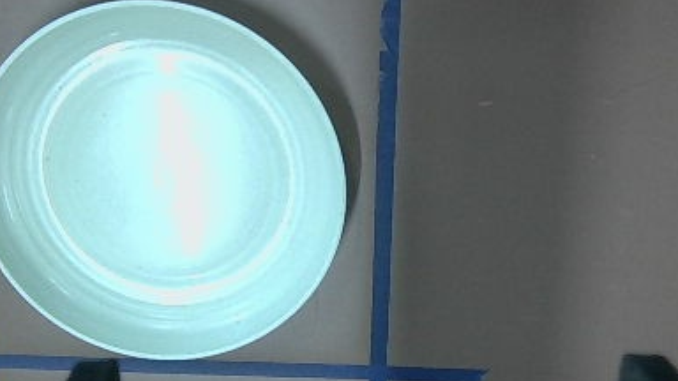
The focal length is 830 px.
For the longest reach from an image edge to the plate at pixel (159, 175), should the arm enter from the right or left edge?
Right
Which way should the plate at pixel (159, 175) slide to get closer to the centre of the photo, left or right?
Right
